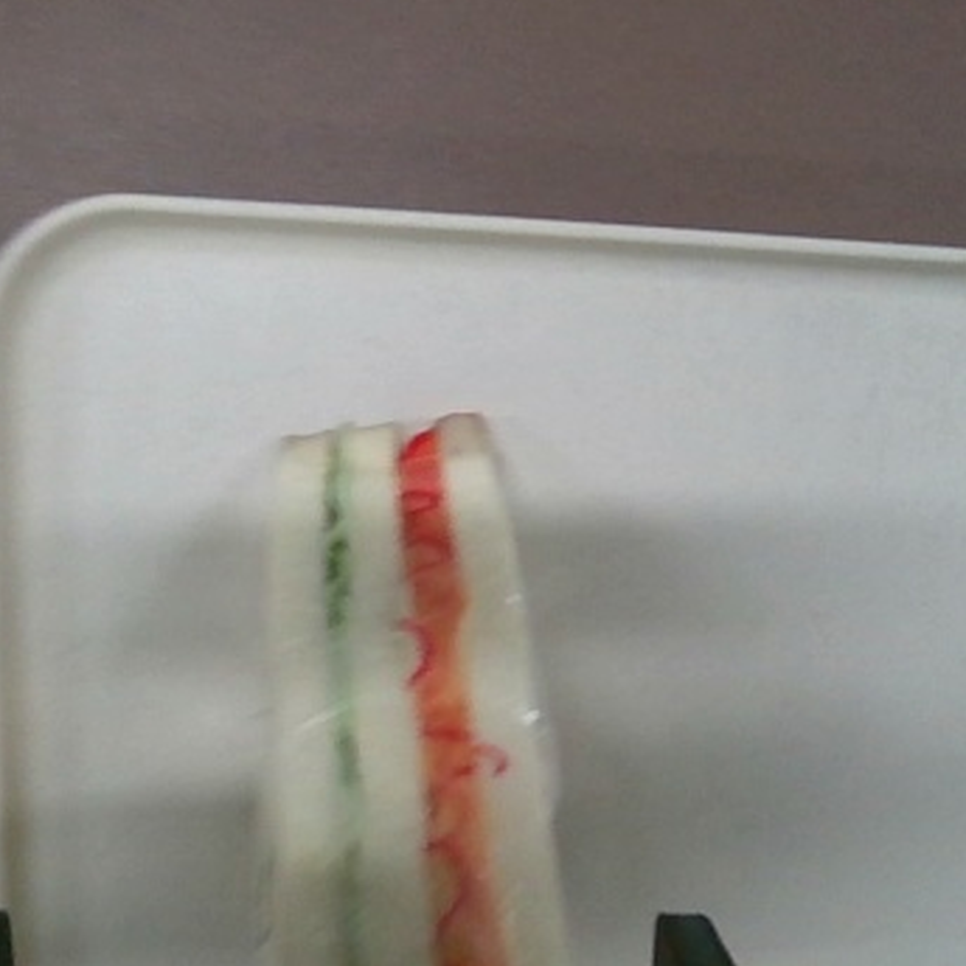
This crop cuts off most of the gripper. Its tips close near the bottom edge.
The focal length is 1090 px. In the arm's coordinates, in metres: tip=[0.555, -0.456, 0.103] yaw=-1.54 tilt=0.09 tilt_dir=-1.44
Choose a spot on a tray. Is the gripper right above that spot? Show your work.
Tray: at (919, 596)
Going straight down, the gripper lands at: (340, 885)
Error right in the picture ≈ 0.150 m
Error up in the picture ≈ 0.029 m
Picture right, in the arm's axes = (cos(yaw), sin(yaw)) = (cos(-1.54), sin(-1.54)) = (0.031, -1.000)
Picture up, in the arm's axes = (-sin(yaw), cos(yaw)) = (1.000, 0.031)
Move = error right × picture right + error up × picture up = 0.150 × (0.031, -1.000) + 0.029 × (1.000, 0.031) = (0.034, -0.149) m
Goal = tip + move = (0.555, -0.456) + (0.034, -0.149) = (0.589, -0.605) m
Distance to move = √(0.034² + (-0.149)²) = 0.153 m
Lined up (within 0.02 m)? 0.153 ≥ 0.02, so no
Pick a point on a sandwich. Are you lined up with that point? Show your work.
Sandwich: at (402, 790)
Going straight down, the gripper lands at: (340, 885)
Error right in the picture ≈ 0.011 m
Error up in the picture ≈ 0.014 m
Picture right, in the arm's axes = (cos(yaw), sin(yaw)) = (cos(-1.54), sin(-1.54)) = (0.031, -1.000)
Picture up, in the arm's axes = (-sin(yaw), cos(yaw)) = (1.000, 0.031)
Move = error right × picture right + error up × picture up = 0.011 × (0.031, -1.000) + 0.014 × (1.000, 0.031) = (0.014, -0.011) m
Goal = tip + move = (0.555, -0.456) + (0.014, -0.011) = (0.569, -0.467) m
Distance to move = √(0.014² + (-0.011)²) = 0.018 m
Lined up (within 0.02 m)? 0.018 < 0.02, so yes
